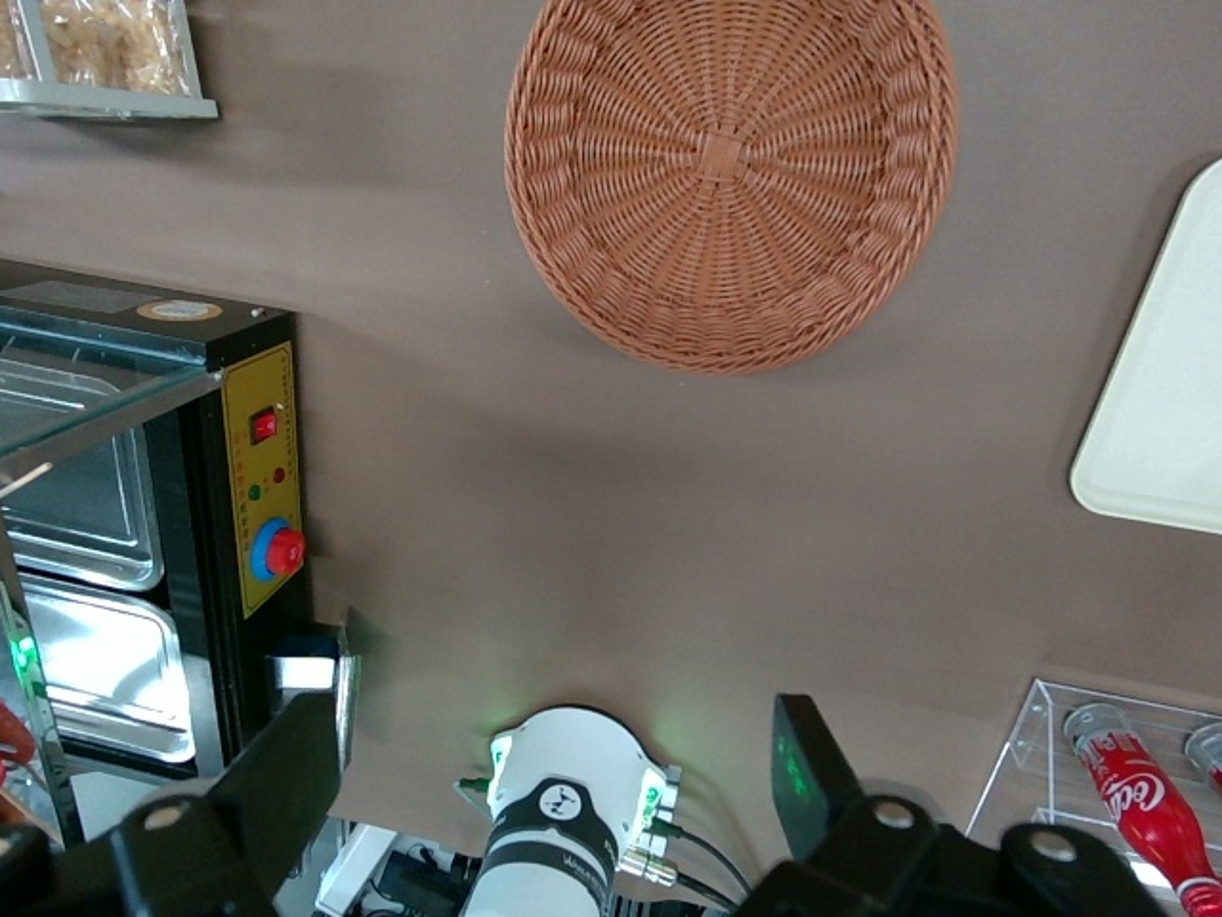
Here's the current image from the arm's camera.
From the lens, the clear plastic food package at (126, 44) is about 53 cm away.
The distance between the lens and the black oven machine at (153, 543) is 63 cm.
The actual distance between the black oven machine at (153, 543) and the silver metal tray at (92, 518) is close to 6 cm.
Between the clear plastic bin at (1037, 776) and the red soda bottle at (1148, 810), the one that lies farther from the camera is the clear plastic bin.
